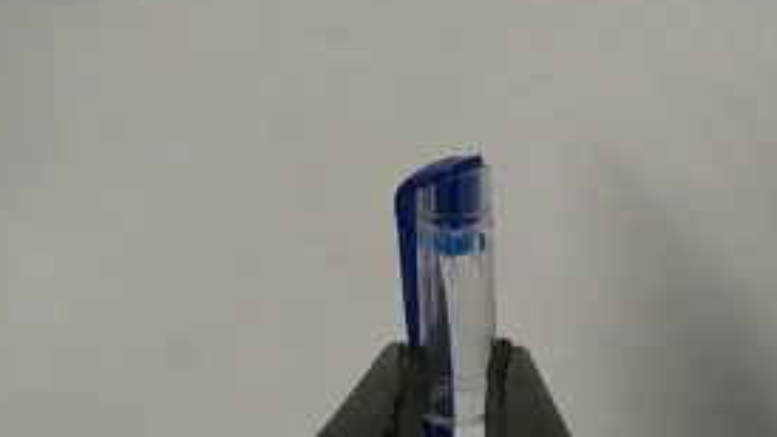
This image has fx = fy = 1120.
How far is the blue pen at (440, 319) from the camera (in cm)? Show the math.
True size: about 1.1 cm
Endpoints: (407, 322), (494, 315)
Apparent size = sqrt((494 - 407)^2 + (322 - 315)^2) = 87 px
Distance = focal length * true size / apparent size = 1120 * 1.1 / 87 = 14.2 cm
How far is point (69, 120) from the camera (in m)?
0.34
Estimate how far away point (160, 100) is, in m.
0.32
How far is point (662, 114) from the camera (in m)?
0.24
